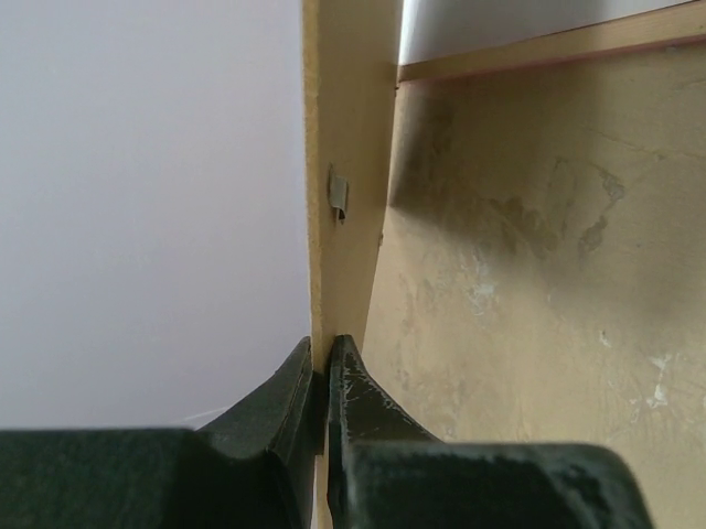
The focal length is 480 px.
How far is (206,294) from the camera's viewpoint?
677 mm

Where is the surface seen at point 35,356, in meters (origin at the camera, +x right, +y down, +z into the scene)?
(-0.399, 0.116, 0.590)

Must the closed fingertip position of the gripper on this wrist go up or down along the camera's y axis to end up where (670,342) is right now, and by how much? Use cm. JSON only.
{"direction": "down", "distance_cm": 2.3}

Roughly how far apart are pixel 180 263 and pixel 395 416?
613mm

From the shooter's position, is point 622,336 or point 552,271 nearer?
point 622,336

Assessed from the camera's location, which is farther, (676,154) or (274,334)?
(274,334)

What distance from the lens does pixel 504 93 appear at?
0.380 meters

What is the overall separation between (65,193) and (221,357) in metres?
0.306

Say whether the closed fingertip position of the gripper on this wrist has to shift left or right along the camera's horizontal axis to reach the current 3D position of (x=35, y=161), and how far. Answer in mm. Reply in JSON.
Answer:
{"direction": "left", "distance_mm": 357}

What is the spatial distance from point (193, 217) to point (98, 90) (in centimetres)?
18.6

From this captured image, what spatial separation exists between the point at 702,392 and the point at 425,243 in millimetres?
266

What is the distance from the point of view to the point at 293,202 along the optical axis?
2.335ft

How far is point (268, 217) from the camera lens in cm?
69.7

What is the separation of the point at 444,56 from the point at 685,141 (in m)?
0.215

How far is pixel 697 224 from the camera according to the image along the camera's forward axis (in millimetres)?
276

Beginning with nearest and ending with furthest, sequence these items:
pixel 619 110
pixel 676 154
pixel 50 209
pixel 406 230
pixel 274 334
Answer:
pixel 676 154, pixel 619 110, pixel 406 230, pixel 50 209, pixel 274 334

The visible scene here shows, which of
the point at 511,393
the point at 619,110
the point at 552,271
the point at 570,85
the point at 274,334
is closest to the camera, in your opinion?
the point at 619,110

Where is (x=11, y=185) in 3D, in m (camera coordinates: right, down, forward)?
(-0.389, -0.090, 0.535)

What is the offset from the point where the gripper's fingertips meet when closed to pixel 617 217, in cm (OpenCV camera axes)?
(18.5, -5.8, 16.8)

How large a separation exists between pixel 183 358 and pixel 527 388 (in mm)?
485

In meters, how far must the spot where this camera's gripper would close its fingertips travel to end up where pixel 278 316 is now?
0.609

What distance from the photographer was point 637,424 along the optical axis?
0.323 m

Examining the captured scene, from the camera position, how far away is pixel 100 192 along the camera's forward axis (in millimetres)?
581

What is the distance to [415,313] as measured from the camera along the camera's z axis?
51.8cm

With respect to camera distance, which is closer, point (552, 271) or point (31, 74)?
point (552, 271)

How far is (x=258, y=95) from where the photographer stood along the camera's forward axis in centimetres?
64.9

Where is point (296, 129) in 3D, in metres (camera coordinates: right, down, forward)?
(-0.082, -0.195, 0.687)
